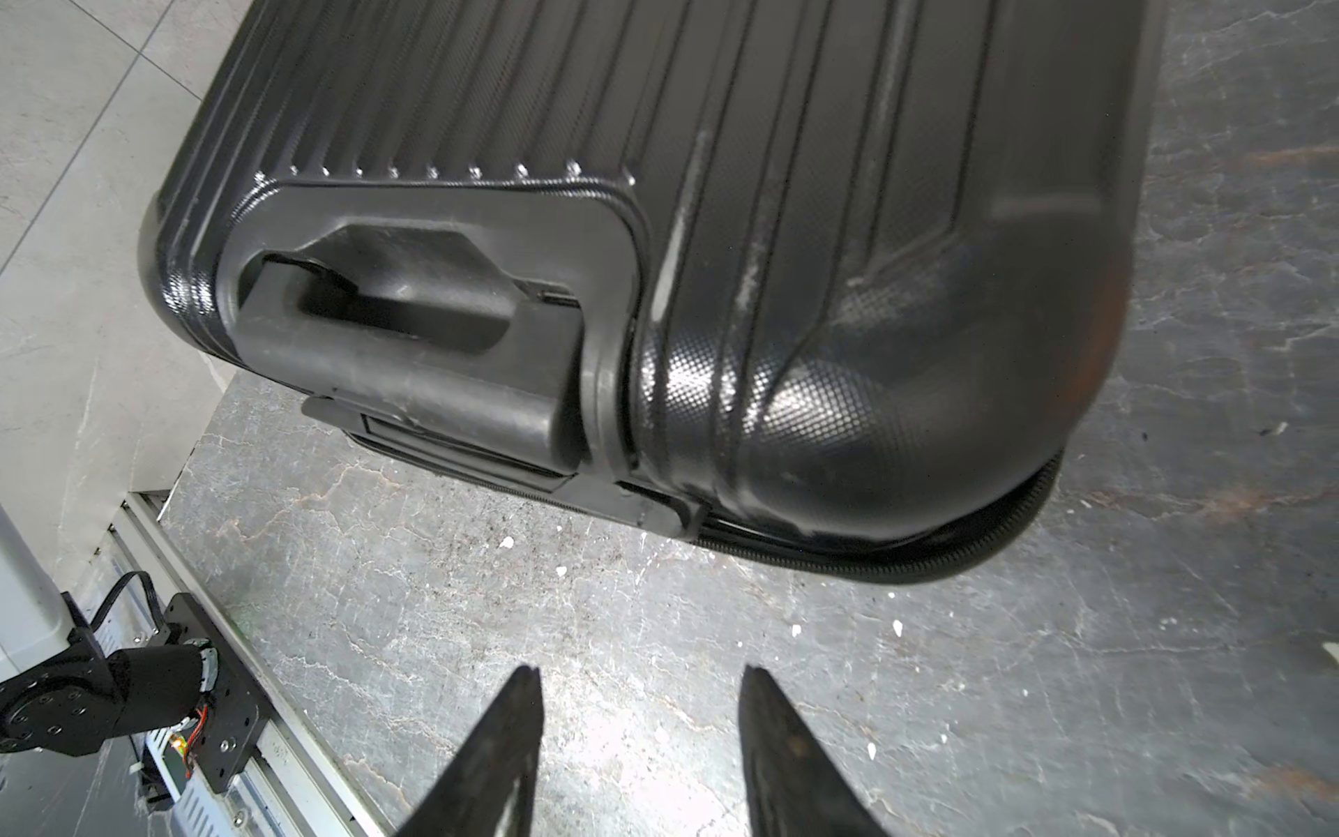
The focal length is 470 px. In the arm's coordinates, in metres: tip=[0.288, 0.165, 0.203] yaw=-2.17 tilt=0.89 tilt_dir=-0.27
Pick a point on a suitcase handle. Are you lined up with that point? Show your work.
Suitcase handle: at (467, 376)
Going straight down, the gripper lands at: (780, 639)
Error right in the image ≈ -0.059 m
Error up in the image ≈ 0.074 m
Image right, in the arm's axes = (cos(yaw), sin(yaw)) = (cos(-2.17), sin(-2.17)) = (-0.564, -0.826)
Image up, in the arm's axes = (-sin(yaw), cos(yaw)) = (0.826, -0.564)
Move = error right · image right + error up · image up = -0.059 · (-0.564, -0.826) + 0.074 · (0.826, -0.564) = (0.094, 0.007) m
Target = tip + move = (0.288, 0.165) + (0.094, 0.007) = (0.382, 0.172) m
Length of the move = √(0.094² + 0.007²) = 0.094 m
Lined up (within 0.02 m)? 0.094 ≥ 0.02, so no
